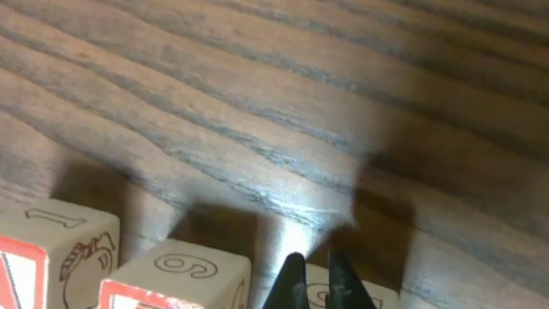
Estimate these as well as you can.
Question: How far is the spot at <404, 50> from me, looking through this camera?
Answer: About 10.9 centimeters from the camera.

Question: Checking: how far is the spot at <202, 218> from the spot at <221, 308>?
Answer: It comes to 3.1 centimeters.

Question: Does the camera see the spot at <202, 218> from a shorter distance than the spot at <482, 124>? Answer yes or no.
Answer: No.

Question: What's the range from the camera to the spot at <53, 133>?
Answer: Approximately 14.6 centimeters.

